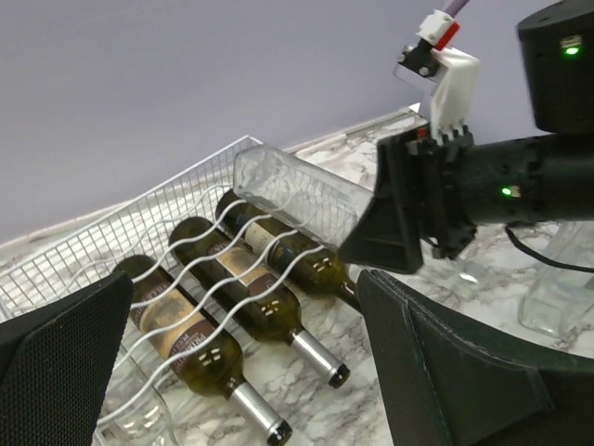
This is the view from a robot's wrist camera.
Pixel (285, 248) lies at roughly 52 cm from the camera.
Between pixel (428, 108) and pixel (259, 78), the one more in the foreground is pixel (428, 108).
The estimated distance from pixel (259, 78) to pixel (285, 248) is 32 cm.
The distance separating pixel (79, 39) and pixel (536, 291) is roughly 69 cm.
